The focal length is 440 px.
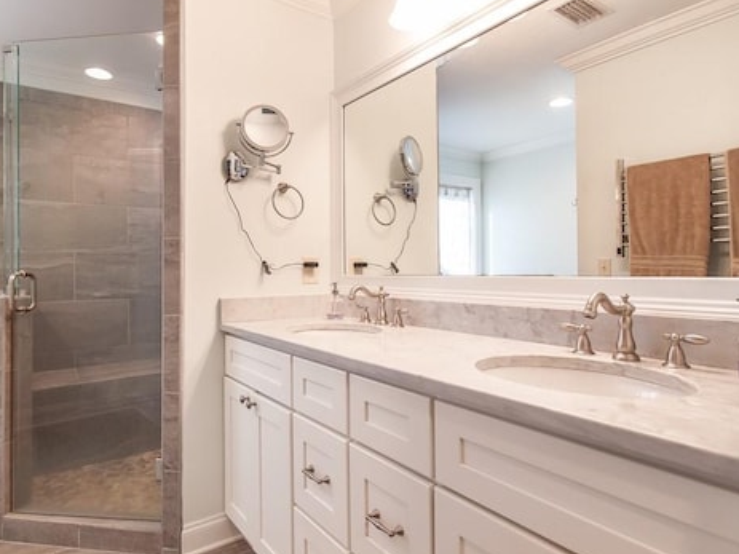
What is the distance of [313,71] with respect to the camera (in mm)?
2057

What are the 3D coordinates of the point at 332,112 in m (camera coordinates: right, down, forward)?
(-0.18, -0.80, 2.11)

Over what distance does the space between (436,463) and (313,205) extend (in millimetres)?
1421

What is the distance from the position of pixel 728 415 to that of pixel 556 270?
706 mm

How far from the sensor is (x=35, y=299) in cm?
192

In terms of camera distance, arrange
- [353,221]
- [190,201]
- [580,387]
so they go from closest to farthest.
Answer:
[580,387] < [190,201] < [353,221]

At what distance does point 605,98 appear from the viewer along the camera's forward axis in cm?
122

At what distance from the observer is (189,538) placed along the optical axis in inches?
66.9

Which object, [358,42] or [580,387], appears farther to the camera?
[358,42]

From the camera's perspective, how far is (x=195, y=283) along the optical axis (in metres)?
1.72

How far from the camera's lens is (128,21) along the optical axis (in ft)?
7.45

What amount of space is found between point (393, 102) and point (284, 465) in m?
1.47

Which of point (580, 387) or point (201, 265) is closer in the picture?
point (580, 387)

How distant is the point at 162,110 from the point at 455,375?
5.34 feet

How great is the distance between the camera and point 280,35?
195 centimetres

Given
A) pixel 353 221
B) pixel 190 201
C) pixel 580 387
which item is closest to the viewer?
pixel 580 387

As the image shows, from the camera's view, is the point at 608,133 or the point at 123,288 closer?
the point at 608,133

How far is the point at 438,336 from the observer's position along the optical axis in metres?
1.46

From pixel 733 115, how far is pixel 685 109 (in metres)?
0.10

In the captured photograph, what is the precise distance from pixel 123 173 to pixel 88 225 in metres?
0.31

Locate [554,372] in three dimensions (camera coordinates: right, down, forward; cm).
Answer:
(45, 23, 112)

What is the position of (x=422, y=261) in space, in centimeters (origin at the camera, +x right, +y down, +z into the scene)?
(21, -7, 179)

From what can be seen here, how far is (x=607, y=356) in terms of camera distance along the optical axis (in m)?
1.11
